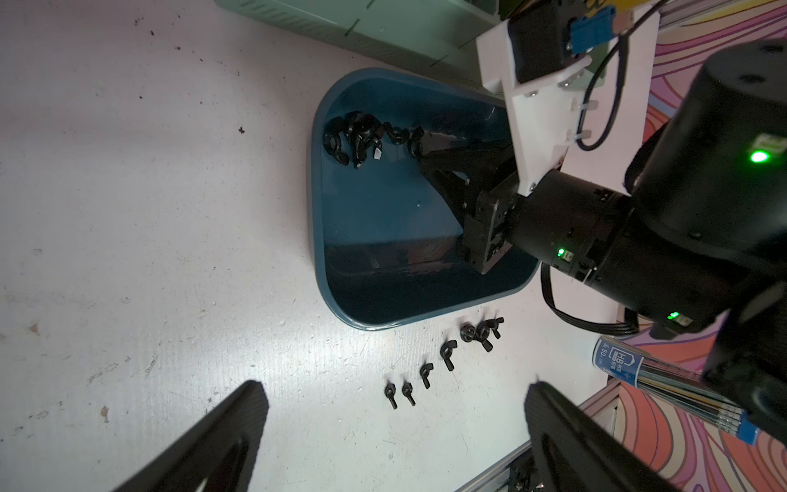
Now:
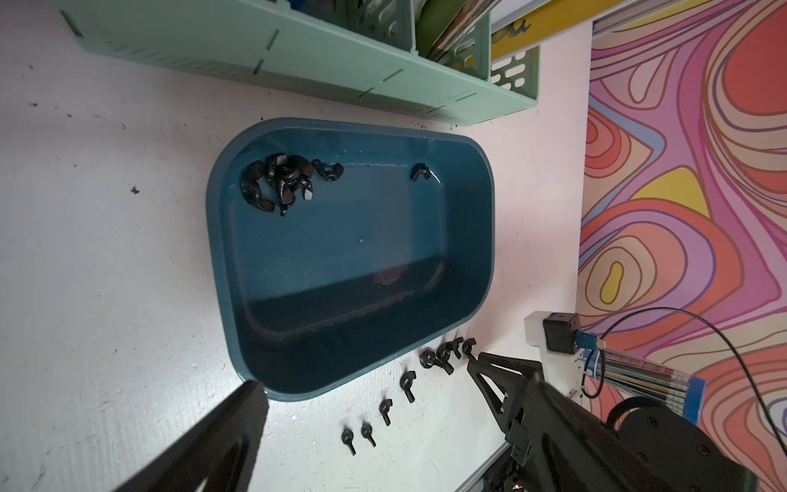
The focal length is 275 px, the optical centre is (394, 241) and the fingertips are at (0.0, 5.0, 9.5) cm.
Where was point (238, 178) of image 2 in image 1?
[322, 130]
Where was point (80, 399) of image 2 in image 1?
[186, 304]
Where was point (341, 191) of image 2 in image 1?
[405, 156]
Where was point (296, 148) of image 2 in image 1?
[372, 108]
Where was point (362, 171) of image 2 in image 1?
[425, 139]
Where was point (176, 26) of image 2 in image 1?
out of view
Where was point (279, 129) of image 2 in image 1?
[370, 78]
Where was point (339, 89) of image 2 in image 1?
[414, 56]
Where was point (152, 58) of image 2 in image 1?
[267, 15]
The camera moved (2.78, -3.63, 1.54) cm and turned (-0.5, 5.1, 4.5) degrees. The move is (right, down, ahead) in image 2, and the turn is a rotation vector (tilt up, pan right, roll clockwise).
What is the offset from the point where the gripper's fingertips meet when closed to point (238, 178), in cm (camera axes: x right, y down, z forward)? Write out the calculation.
Match in image 1: (322, 130)
Lens distortion: small
Without the rotation = (322, 130) rotated by (0.5, -5.1, -4.5) degrees = (286, 131)
Parallax in x = 286 - 238 = 48 px
Pixels from centre = 286 - 394 = -108 px
Depth = (focal length * move right - pixels from centre * move ahead) / parallax = (275 * 2.78 - (-108) * 1.54) / 48 = (764.5 - (-166.32)) / 48 = 930.82 / 48 = 19.4 cm
Right of the camera: about -11.0 cm
Down from the camera: about -4.2 cm
Offset = (right, down, depth) - fingertips = (-11.0, -4.2, 19.4) - (0.0, 5.0, 9.5) = (-11.0, -9.2, 9.9) cm
Would closing now pinch that exact spot? no
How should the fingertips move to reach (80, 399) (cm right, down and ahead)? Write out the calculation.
Match in image 1: (186, 304)
Lens distortion: small
Without the rotation = (186, 304) rotated by (0.5, -5.1, -4.5) degrees = (151, 324)
Parallax in y = 324 - 399 = -75 px
Pixels from centre = 324 - 241 = 83 px
Depth = (focal length * move down - pixels from centre * move ahead) / parallax = (275 * (-3.63) - 83 * 1.54) / (-75) = (-998.25 - 127.82) / (-75) = -1126.07 / (-75) = 15.0 cm
Right of the camera: about -17.2 cm
Down from the camera: about 8.1 cm
Offset = (right, down, depth) - fingertips = (-17.2, 8.1, 15.0) - (0.0, 5.0, 9.5) = (-17.2, 3.1, 5.5) cm
Would closing now pinch that exact spot? no
